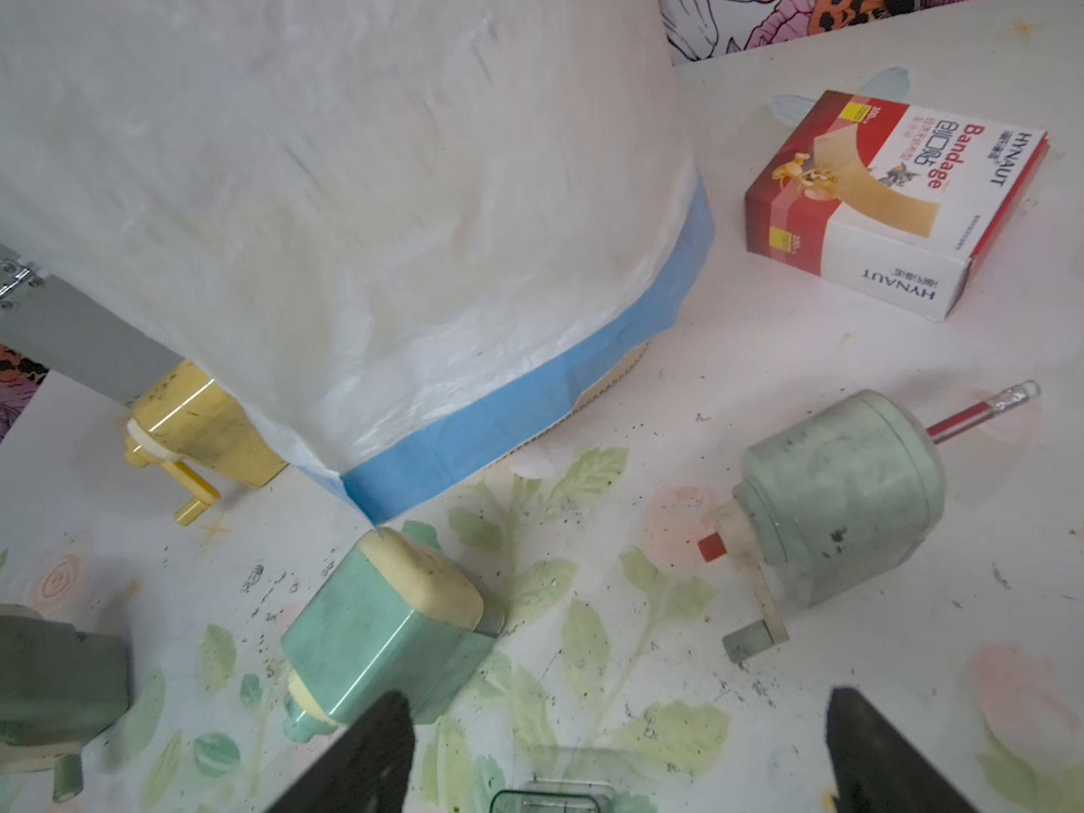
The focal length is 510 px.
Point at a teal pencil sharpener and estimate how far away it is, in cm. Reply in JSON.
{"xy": [391, 631], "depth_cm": 21.1}
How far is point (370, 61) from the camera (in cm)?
12.0
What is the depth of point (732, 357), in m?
0.318
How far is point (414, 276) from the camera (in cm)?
15.6
